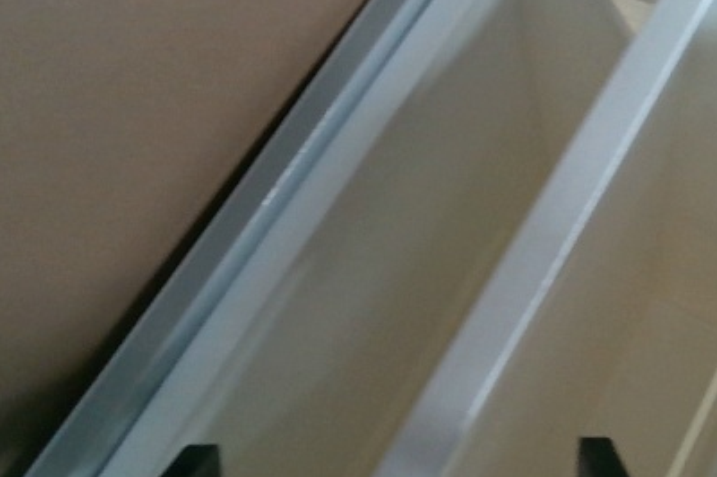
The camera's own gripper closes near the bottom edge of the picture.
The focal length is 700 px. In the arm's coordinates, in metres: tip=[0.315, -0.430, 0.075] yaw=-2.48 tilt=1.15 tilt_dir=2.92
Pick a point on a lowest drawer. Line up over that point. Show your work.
Lowest drawer: at (388, 302)
Where the gripper would land: (402, 464)
Offset right in the picture ≈ 0.043 m (measured parallel to the ground, though from here the point appears left of the landing spot)
Offset up in the picture ≈ -0.020 m (measured parallel to the ground, though from here the point appears above the landing spot)
Picture right, in the arm's axes = (cos(yaw), sin(yaw)) = (cos(-2.48), sin(-2.48)) = (-0.789, -0.614)
Picture up, in the arm's axes = (-sin(yaw), cos(yaw)) = (0.614, -0.789)
Move = offset right · picture right + offset up · picture up = 0.043 · (-0.789, -0.614) + (-0.020) · (0.614, -0.789) = (-0.046, -0.011) m
New position = tip + move = (0.315, -0.430) + (-0.046, -0.011) = (0.269, -0.441) m
Length of the move = √((-0.046)² + (-0.011)²) = 0.047 m
Lined up to begin with (within 0.02 m)? 0.047 ≥ 0.02, so no
